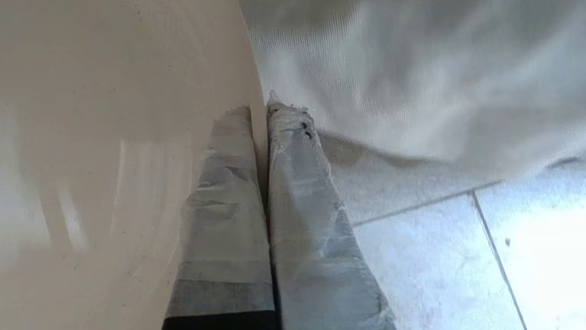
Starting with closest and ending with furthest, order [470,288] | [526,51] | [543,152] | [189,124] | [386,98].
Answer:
1. [189,124]
2. [526,51]
3. [386,98]
4. [543,152]
5. [470,288]

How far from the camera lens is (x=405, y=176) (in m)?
0.635

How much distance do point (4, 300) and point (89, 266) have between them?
3.8 centimetres

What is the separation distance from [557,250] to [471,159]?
378 millimetres

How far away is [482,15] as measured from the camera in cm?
18.4

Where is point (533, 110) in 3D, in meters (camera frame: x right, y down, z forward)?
(0.101, -0.023, 0.224)

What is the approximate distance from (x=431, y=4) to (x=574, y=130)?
0.100 meters

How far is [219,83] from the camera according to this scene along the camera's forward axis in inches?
5.70

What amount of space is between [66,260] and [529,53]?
0.606ft

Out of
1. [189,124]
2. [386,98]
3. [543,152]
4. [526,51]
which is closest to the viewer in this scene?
[189,124]

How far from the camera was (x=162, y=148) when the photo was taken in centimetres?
16.0

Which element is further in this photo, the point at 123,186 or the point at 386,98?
the point at 386,98

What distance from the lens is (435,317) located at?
632 millimetres

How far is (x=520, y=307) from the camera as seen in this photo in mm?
618

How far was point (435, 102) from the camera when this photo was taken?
0.225 metres

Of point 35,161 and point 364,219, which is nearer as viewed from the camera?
point 35,161

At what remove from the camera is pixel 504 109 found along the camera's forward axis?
22.6 centimetres

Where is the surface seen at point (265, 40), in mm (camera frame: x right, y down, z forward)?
(-12, -52, 203)

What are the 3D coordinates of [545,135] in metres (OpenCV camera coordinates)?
(0.117, -0.014, 0.249)

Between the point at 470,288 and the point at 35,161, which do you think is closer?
the point at 35,161

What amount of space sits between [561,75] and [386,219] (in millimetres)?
455

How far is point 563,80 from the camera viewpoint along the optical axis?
0.200 m

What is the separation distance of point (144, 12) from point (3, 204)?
0.091m
